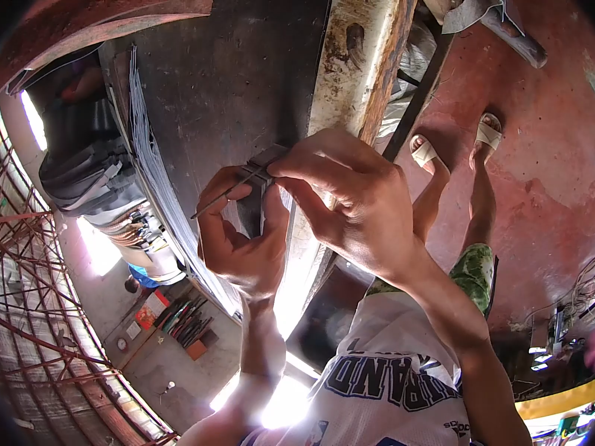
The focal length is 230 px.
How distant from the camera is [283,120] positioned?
0.634 feet

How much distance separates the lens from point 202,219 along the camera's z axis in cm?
16.7

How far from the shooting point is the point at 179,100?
0.854 feet

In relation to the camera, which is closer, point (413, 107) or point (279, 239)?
point (279, 239)

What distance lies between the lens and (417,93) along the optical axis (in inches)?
16.73

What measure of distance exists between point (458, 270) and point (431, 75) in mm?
492

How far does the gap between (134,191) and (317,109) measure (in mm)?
918

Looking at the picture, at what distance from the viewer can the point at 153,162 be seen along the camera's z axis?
419 millimetres

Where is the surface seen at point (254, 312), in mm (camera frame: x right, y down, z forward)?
(-49, 100, 240)

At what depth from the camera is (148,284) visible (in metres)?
2.151

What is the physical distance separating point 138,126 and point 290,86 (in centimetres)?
36.4

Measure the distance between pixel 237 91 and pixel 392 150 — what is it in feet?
1.306

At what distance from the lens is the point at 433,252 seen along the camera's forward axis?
4.021 feet

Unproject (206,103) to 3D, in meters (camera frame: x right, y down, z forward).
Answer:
(-0.111, -0.144, 0.232)

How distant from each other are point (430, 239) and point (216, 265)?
133.5 centimetres

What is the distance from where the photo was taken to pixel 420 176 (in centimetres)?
96.9

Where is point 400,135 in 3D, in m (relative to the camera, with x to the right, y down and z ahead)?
(0.238, -0.204, 0.464)

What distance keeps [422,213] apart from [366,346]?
47.8 cm

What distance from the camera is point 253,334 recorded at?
26.7 cm
